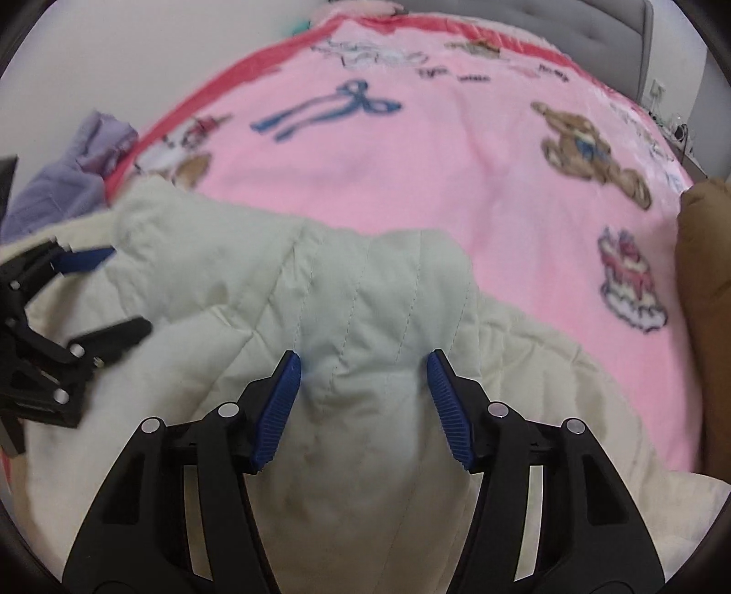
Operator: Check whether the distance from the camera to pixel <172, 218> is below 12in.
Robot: Yes
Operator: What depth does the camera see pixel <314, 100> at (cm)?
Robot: Pixel <314, 100> lies at roughly 31.2cm from the camera.
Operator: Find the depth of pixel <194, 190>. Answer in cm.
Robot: The distance between the lens and pixel <194, 190> is 23.6cm.
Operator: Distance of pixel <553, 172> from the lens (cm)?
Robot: From the lens, pixel <553, 172> is about 22.4cm away.
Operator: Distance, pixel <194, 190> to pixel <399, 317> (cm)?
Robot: As the crow flies, pixel <194, 190> to pixel <399, 317> is 24.9cm.
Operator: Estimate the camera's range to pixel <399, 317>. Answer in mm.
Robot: Relative to the camera, pixel <399, 317> sits at a depth of 116mm.
